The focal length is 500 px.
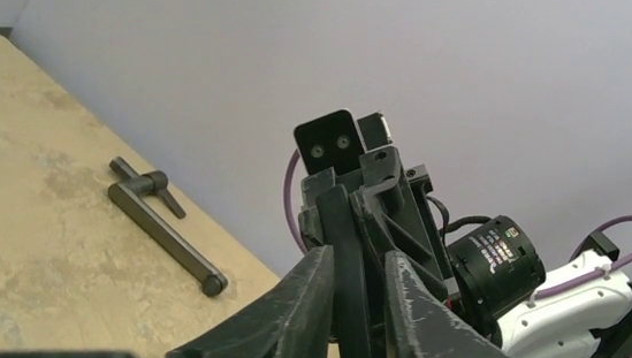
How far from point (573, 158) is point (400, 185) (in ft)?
1.544

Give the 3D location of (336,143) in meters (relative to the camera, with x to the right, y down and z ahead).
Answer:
(0.015, -0.023, 0.327)

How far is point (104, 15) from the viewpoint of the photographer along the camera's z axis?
807 mm

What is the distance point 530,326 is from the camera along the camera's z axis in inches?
15.05

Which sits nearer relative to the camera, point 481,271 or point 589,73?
point 481,271

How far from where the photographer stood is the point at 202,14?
75.2 cm

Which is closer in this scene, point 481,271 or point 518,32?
point 481,271

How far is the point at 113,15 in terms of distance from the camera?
802mm

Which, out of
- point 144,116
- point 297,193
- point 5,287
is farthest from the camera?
point 144,116

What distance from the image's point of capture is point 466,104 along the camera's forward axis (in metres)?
0.655

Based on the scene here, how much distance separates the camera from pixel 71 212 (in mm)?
606

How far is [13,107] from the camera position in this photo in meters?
0.698

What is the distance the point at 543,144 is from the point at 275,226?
16.30 inches

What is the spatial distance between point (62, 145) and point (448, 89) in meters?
0.516

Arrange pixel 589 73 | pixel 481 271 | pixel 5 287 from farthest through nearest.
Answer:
1. pixel 589 73
2. pixel 5 287
3. pixel 481 271

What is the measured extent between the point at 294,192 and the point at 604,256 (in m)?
0.439

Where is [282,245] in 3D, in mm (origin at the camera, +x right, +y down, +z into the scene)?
(-49, 104, 786)

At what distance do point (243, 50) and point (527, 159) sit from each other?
17.12 inches

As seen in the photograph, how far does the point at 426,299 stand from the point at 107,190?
0.636 m

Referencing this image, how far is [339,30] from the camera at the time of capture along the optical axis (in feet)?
2.268

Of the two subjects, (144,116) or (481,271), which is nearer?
(481,271)

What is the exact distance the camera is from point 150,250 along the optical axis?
0.636 metres

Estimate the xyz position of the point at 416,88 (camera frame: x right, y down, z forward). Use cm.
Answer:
(14.0, -12.6, 67.3)
